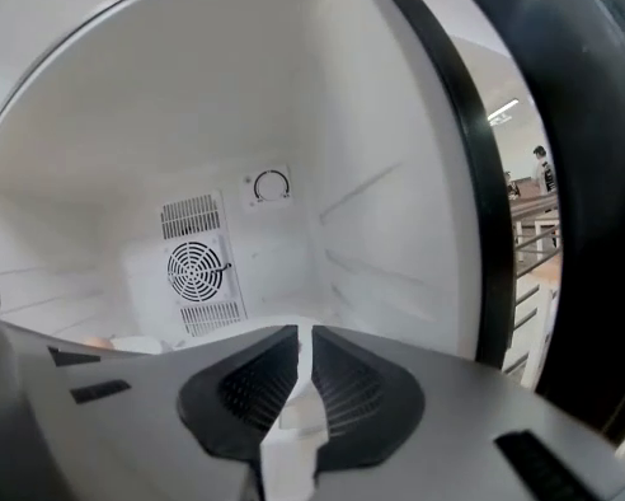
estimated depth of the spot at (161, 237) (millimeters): 225
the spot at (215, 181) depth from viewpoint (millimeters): 224
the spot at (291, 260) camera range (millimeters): 242
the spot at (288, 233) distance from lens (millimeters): 239
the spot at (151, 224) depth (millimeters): 222
